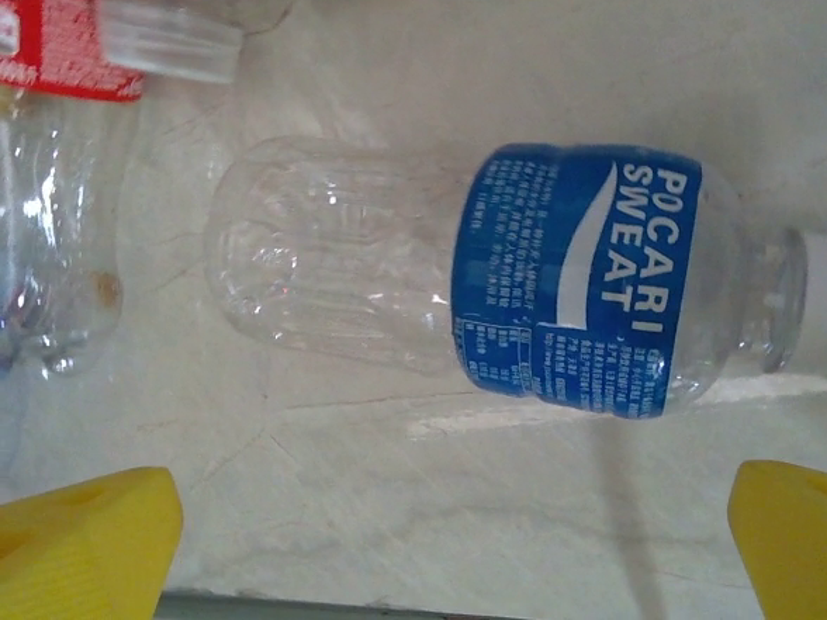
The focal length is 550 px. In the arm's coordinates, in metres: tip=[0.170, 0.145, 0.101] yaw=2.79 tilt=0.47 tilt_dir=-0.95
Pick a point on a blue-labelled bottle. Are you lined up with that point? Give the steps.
Blue-labelled bottle: pixel (598, 281)
Spot straight below the gripper: (516, 405)
Offset right in the picture ~ 0.018 m
Offset up in the picture ~ 0.032 m
Picture right, in the arm's axes = (cos(yaw), sin(yaw)) = (cos(2.79), sin(2.79)) = (-0.939, 0.344)
Picture up, in the arm's axes = (-sin(yaw), cos(yaw)) = (-0.344, -0.939)
Move = offset right * picture right + offset up * picture up = 0.018 * (-0.939, 0.344) + 0.032 * (-0.344, -0.939) = (-0.028, -0.024) m
New position = tip + move = (0.170, 0.145) + (-0.028, -0.024) = (0.142, 0.121) m
Distance to move = sqrt((-0.028)**2 + (-0.024)**2) = 0.037 m
Lined up (within 0.02 m)? 0.037 >= 0.02, so no
